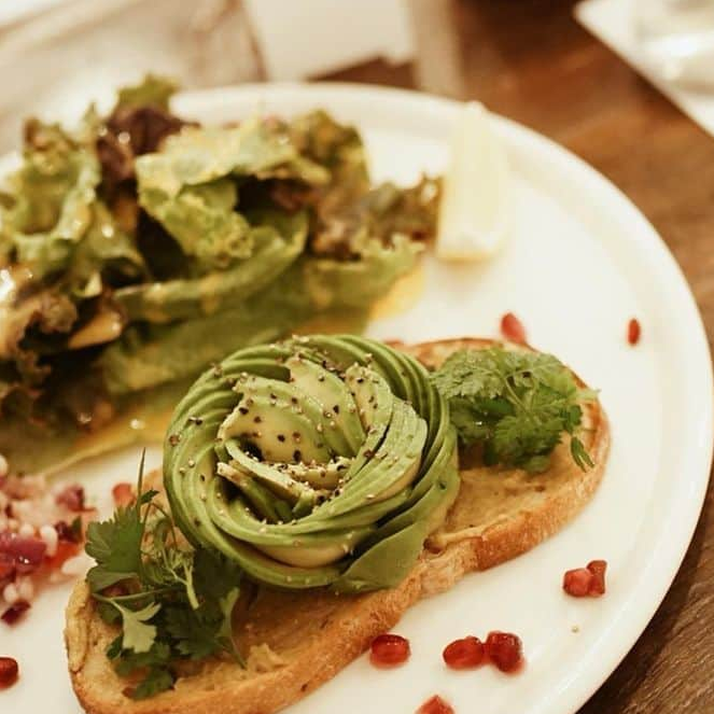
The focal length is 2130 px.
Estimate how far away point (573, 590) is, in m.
0.532
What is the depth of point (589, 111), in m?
0.684
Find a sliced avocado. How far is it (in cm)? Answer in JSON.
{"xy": [334, 470], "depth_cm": 53.3}
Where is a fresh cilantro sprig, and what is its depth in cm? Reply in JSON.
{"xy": [157, 593], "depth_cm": 53.0}
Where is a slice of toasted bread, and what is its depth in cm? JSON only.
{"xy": [326, 618], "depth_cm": 53.2}
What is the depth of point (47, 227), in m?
0.634
